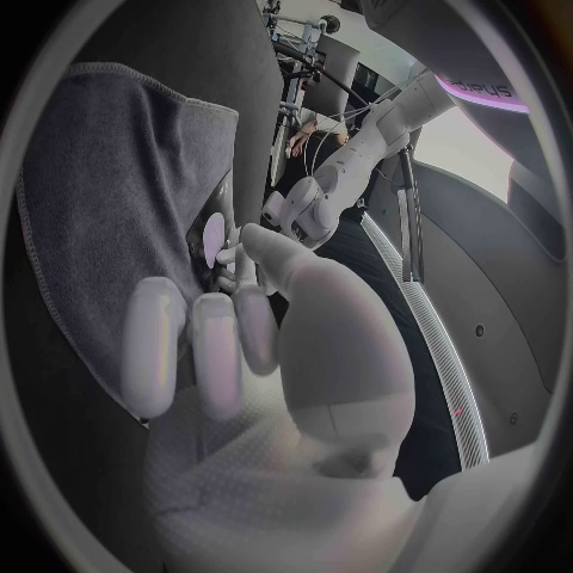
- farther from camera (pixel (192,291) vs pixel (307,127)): pixel (307,127)
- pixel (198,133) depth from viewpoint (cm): 14.2
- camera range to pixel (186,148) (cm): 13.2
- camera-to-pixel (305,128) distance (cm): 120.6
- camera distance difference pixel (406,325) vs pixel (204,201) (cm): 99.7
